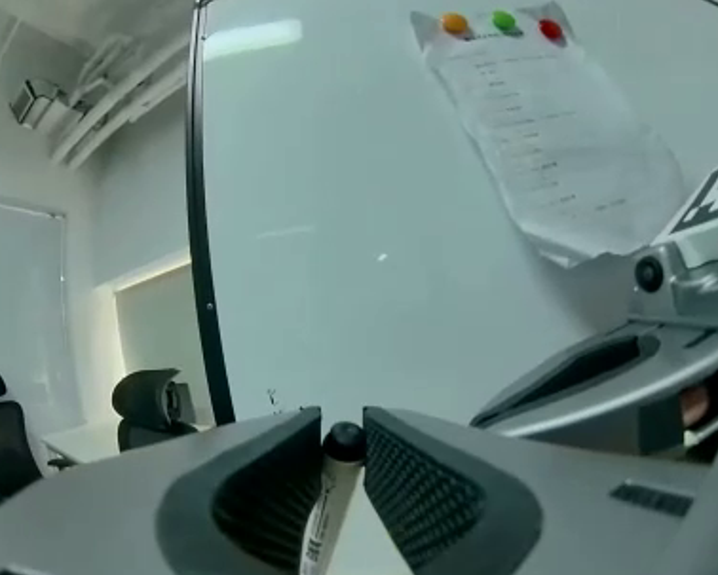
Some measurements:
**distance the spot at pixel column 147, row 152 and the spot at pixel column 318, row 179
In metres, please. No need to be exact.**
2.23 metres

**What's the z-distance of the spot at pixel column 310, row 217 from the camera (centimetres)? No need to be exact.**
23 centimetres

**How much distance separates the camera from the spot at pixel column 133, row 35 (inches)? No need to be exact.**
43 inches

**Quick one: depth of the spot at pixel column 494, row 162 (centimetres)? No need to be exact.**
21 centimetres

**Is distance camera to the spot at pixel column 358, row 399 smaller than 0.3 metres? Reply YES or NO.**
YES

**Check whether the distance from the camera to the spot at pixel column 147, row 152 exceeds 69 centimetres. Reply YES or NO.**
YES

